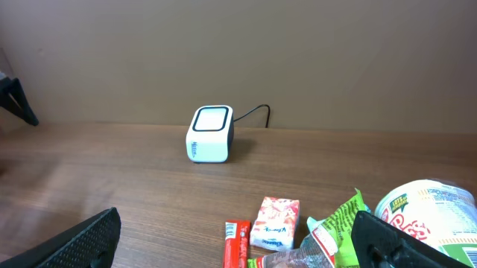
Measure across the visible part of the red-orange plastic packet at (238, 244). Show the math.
True span ≈ 2.9 cm
Endpoints: (225, 243), (248, 245)
Span in the image = sqrt((248 - 225)^2 + (245 - 243)^2) = 23 px
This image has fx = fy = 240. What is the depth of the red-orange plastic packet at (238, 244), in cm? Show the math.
Distance from the camera = focal length * true span / span in the image = 240 * 2.9 / 23 = 30.3 cm
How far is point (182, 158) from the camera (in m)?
0.533
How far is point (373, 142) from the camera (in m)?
0.521
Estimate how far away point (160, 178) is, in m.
0.473
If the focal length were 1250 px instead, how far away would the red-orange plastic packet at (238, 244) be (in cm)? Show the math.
Distance from the camera = focal length * true span / span in the image = 1250 * 2.9 / 23 = 157.6 cm
